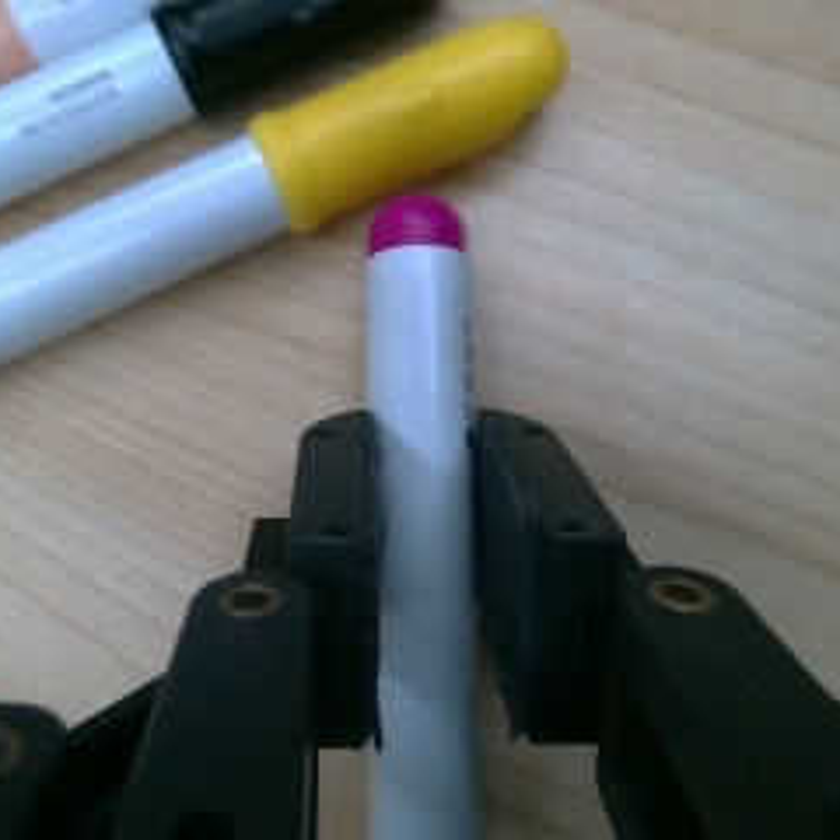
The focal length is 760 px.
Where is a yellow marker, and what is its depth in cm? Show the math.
Pixel: (145, 246)
Opposite edges: (106, 202), (149, 294)
Apparent size = √((149 - 106)² + (294 - 202)²) = 102 px
Actual size ≈ 1.4 cm
Depth = focal length · actual size / apparent size = 760 · 1.4 / 102 = 10.4 cm
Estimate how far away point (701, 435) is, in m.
0.113
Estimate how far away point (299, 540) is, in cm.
6.8
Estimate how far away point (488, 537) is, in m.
0.083
